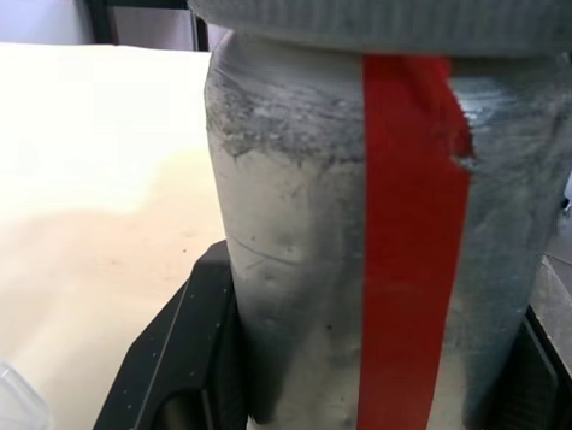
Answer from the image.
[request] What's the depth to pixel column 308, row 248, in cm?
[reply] 5.6 centimetres.
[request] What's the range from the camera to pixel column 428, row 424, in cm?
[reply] 6.5 centimetres.
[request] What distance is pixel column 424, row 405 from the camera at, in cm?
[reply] 6.3 centimetres.
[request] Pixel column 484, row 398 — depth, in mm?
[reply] 66 millimetres.
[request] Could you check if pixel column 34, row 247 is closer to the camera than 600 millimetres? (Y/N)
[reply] Y.
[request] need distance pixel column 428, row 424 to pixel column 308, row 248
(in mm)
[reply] 32 millimetres.
